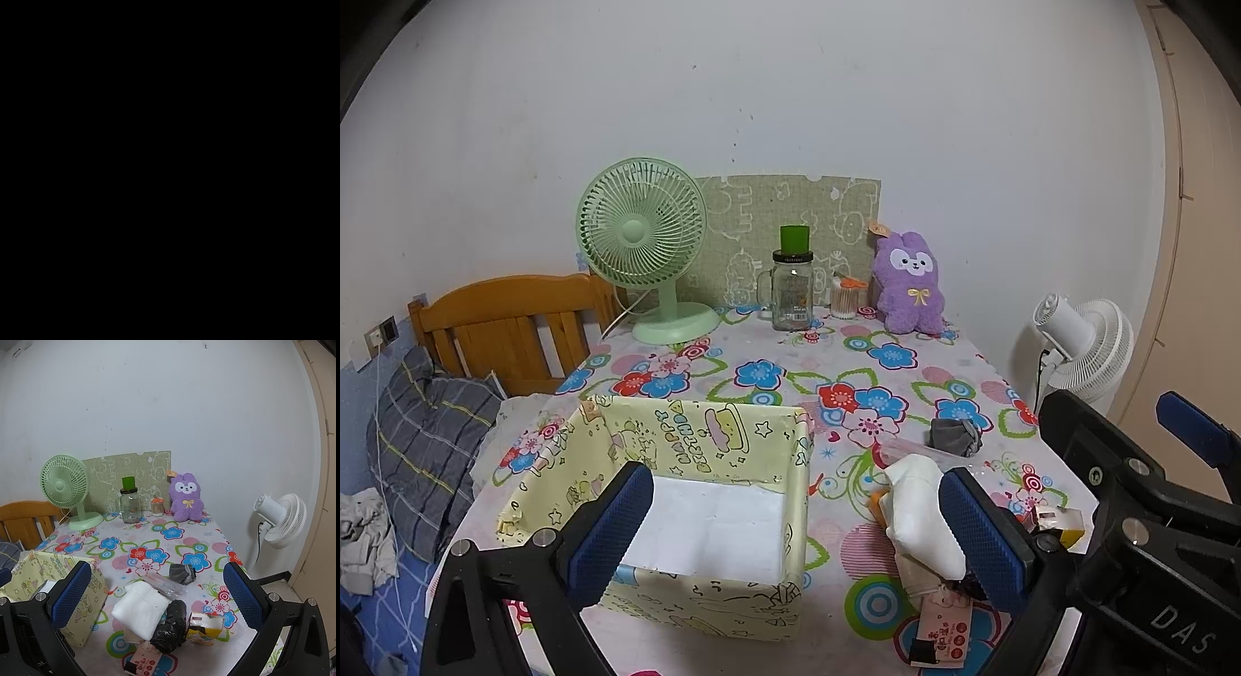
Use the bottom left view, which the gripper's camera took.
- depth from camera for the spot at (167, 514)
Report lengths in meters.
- roughly 0.729 meters
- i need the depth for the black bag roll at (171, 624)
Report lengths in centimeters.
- roughly 19.5 centimeters
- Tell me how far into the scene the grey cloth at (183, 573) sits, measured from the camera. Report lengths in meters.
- roughly 0.324 meters
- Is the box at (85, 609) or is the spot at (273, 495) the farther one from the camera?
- the spot at (273, 495)
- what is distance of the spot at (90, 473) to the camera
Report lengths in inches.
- roughly 27.9 inches
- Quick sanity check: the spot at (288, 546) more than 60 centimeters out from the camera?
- yes
